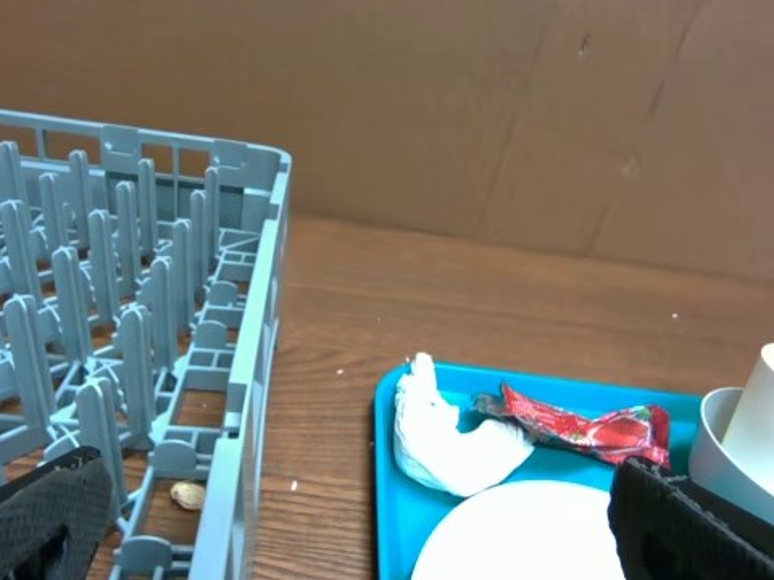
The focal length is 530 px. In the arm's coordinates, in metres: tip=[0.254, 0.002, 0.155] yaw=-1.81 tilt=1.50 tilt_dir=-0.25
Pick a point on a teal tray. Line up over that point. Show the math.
Teal tray: pixel (413, 506)
Going straight down, the gripper lands: below the image
Error right in the image ≈ 0.058 m
Error up in the image ≈ 0.124 m
Image right, in the arm's axes = (cos(yaw), sin(yaw)) = (cos(-1.81), sin(-1.81)) = (-0.237, -0.972)
Image up, in the arm's axes = (-sin(yaw), cos(yaw)) = (0.972, -0.237)
Move = error right · image right + error up · image up = 0.058 · (-0.237, -0.972) + 0.124 · (0.972, -0.237) = (0.107, -0.086) m
Goal = tip + move = (0.254, 0.002) + (0.107, -0.086) = (0.361, -0.084) m
Length of the move = √(0.107² + (-0.086)²) = 0.137 m
Already lined up (within 0.02 m)? 0.137 ≥ 0.02, so no
